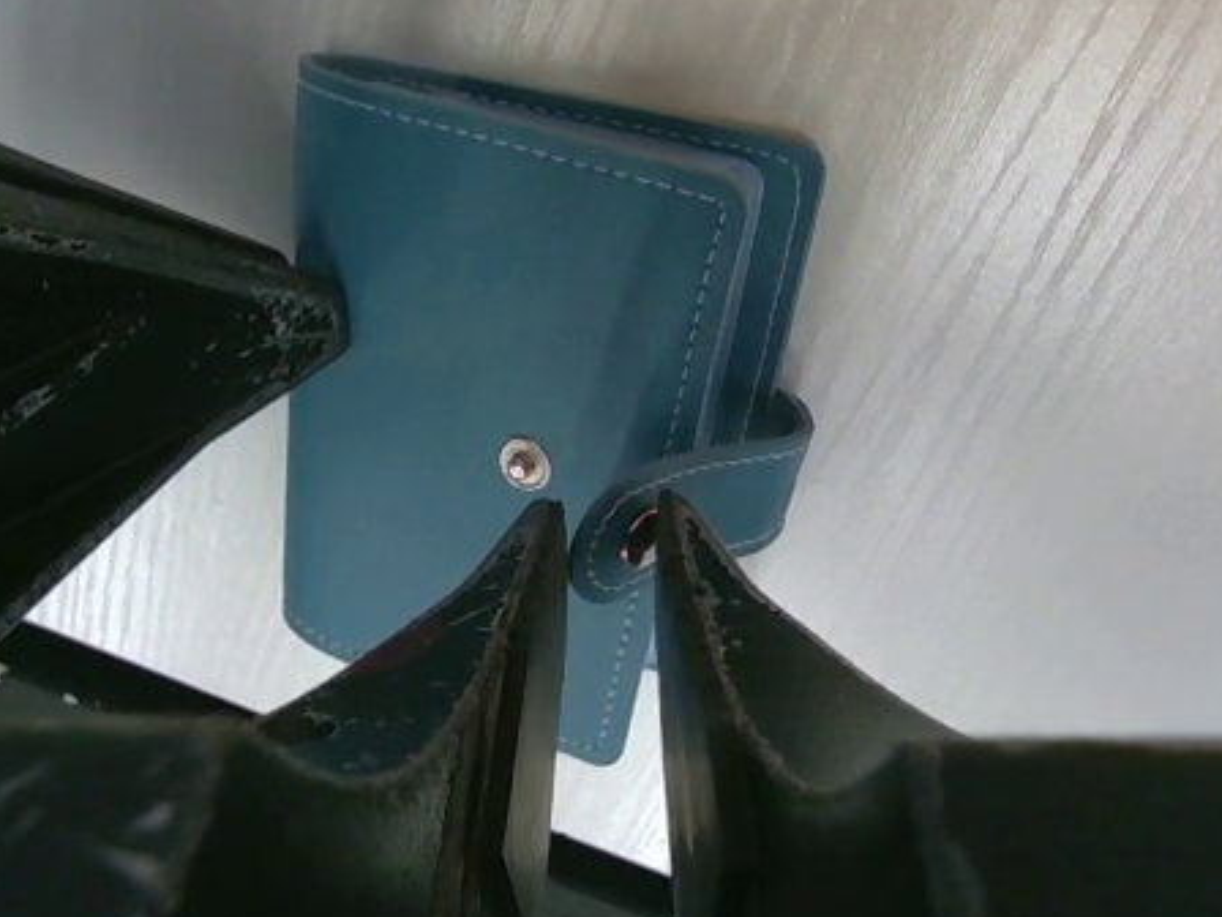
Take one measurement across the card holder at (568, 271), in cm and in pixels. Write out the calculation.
Real size ≈ 8.7 cm
Edge pixels: (293, 400), (811, 423)
Size in pixels = √((811 - 293)² + (423 - 400)²) = 519 px
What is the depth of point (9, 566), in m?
0.133
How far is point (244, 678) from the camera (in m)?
0.228
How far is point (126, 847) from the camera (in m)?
0.031
